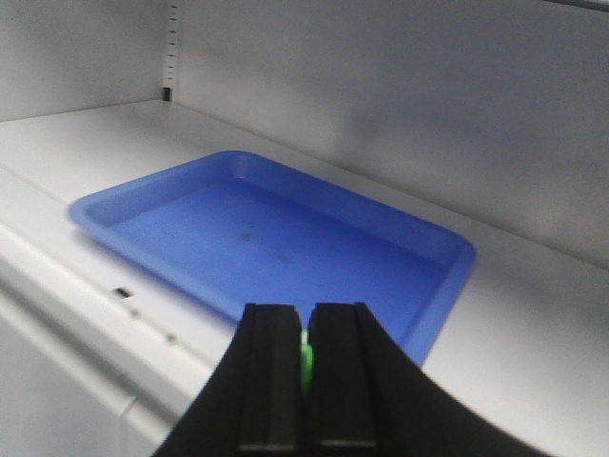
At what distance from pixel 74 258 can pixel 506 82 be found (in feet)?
1.646

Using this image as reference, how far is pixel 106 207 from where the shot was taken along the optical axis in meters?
0.442

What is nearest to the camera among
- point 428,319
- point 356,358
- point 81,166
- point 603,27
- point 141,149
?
point 356,358

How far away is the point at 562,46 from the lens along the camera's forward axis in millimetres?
522

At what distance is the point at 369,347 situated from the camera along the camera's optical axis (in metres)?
0.094

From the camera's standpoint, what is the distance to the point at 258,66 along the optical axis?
2.427ft

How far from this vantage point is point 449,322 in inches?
16.20

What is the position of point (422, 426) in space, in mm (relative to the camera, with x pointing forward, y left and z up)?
(69, -17, -31)

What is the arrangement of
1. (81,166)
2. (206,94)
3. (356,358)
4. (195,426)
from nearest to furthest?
(195,426) < (356,358) < (81,166) < (206,94)

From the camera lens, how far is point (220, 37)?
2.502 ft

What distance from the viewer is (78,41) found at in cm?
69.5

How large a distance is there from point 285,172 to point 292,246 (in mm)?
131

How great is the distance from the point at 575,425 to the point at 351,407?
33.0 cm

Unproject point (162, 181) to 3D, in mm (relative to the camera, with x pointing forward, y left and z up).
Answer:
(498, 148, 33)

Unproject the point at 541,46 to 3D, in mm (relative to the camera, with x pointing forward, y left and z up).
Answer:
(533, -268, 187)

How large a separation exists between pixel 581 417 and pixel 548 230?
0.294 meters

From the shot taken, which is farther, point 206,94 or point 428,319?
point 206,94

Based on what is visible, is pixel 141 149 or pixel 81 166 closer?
pixel 81 166

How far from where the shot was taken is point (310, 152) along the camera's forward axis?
73.3 centimetres

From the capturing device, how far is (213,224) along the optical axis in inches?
19.16

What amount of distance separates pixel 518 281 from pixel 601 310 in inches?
3.14

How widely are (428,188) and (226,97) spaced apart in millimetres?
367

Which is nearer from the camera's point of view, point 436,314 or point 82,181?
point 436,314
